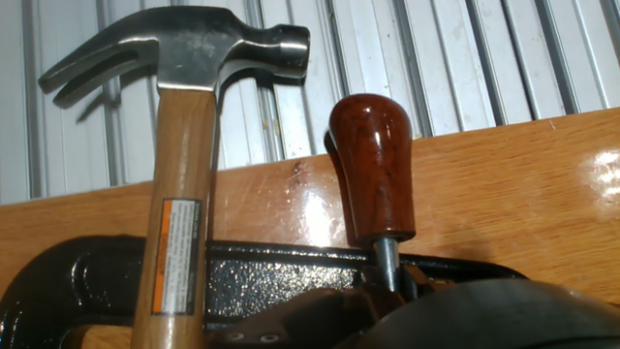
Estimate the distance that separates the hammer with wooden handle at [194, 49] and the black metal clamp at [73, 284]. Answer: 13.5 cm
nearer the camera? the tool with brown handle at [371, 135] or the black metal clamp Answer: the tool with brown handle
